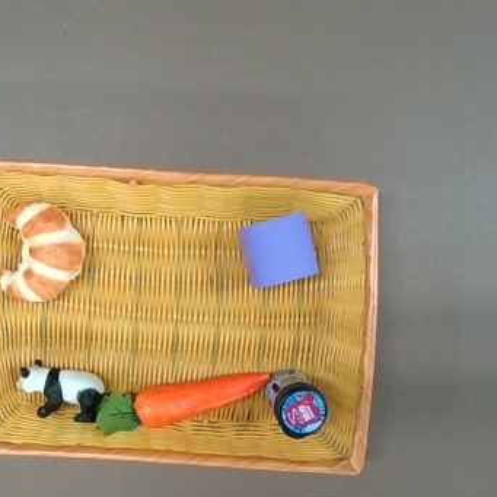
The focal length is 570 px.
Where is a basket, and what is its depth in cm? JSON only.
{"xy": [162, 308], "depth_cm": 60.0}
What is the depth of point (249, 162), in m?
0.589
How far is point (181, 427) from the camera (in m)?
0.595
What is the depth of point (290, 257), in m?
0.525
